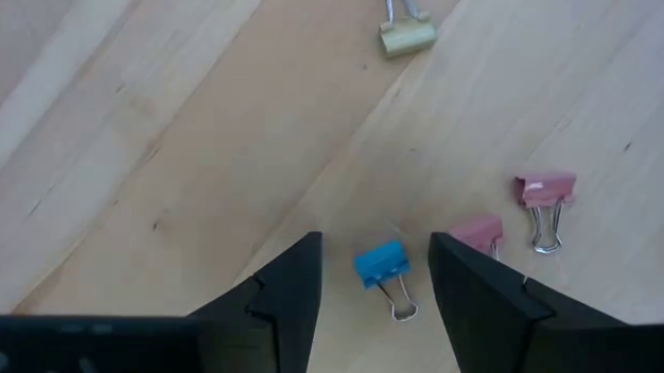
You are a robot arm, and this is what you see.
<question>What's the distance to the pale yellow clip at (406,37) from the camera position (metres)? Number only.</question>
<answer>0.092</answer>
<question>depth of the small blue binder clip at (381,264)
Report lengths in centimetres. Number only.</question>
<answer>9.7</answer>
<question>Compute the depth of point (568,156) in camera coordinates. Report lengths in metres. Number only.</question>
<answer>0.094</answer>
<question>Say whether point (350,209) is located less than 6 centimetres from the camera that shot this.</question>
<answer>no</answer>
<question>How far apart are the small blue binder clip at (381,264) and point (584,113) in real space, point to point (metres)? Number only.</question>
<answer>0.070</answer>
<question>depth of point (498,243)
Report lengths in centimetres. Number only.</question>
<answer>9.6</answer>
